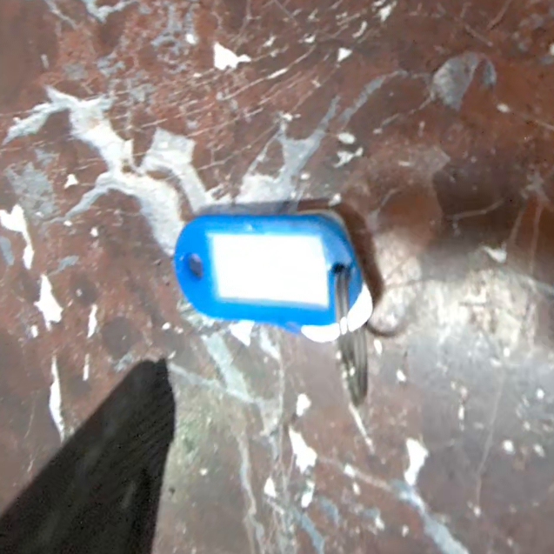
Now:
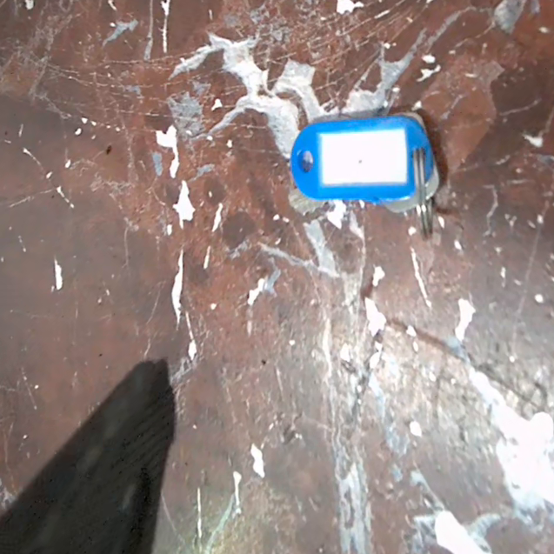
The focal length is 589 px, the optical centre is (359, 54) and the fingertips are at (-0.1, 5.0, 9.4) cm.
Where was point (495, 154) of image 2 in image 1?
[443, 267]
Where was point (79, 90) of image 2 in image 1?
out of view
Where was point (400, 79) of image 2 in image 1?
[310, 163]
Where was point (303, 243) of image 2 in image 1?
[204, 359]
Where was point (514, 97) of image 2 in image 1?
[466, 196]
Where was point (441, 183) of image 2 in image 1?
[374, 302]
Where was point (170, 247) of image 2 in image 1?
[38, 352]
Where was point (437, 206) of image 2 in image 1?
[371, 328]
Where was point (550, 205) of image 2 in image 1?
[521, 336]
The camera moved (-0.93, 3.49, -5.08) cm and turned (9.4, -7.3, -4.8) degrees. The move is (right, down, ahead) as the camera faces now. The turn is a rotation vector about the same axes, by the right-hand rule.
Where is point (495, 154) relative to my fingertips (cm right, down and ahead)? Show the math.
Same point in image 1: (443, 267)
Lens distortion: small
Corrected for the turn = (443, 267) rotated by (-9.4, 7.3, 4.8) degrees = (507, 402)
Shift in y = 402 − 154 = 248 px
Pixels from centre = 402 − 54 = 348 px
Depth = (focal length × move down − pixels from centre × move ahead) / shift = (589 × 3.49 − 348 × (-5.08)) / 248 = (2055.61 − (-1767.84)) / 248 = 3823.45 / 248 = 15.4 cm
Right of the camera ≈ 3.6 cm
Down from the camera ≈ 2.4 cm
Offset = (right, down, depth) − fingertips = (3.6, 2.4, 15.4) − (-0.1, 5.0, 9.4) = (3.7, -2.6, 6.0) cm
Would closing now pinch that exact spot? no
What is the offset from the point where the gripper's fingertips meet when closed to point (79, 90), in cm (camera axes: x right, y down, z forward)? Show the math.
Same point in image 1: out of view, so can't triangulate
Depth ≈ 24.9 cm
Right of the camera = (x − centre x) × depth / focal length = (79 − 359) × 24.9 / 589 = -11.8 cm
Down from the camera = (y − centre y) × depth / focal length = (90 − 54) × 24.9 / 589 = 1.5 cm
Offset = (right, down, depth) − fingertips = (-11.8, 1.5, 24.9) − (-0.1, 5.0, 9.4) = (-11.7, -3.5, 15.5) cm
Would closing now pinch that exact spot? no
